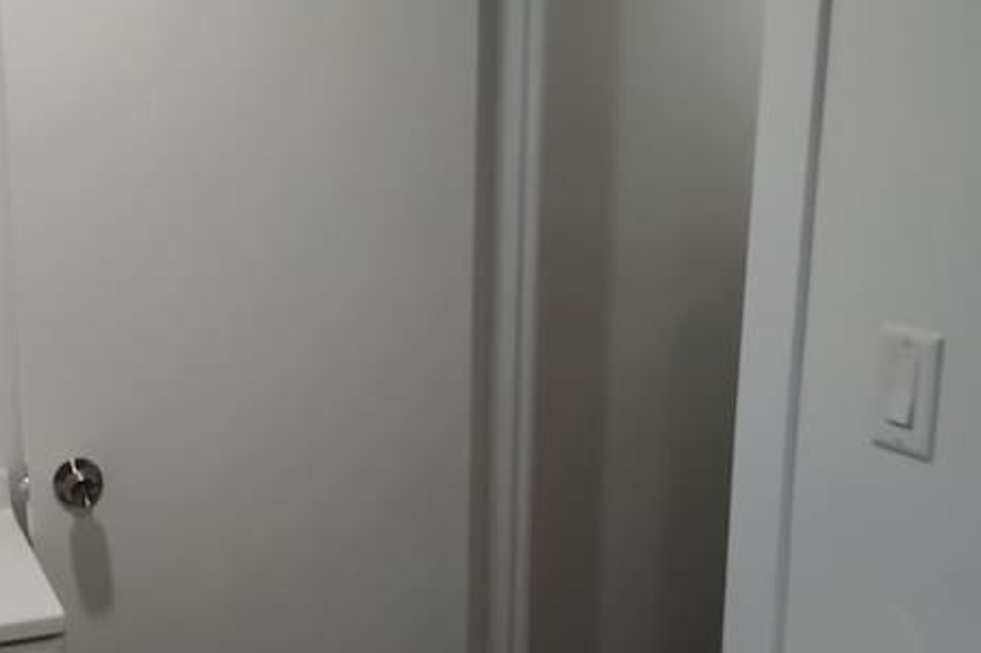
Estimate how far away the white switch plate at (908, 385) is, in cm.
128.1
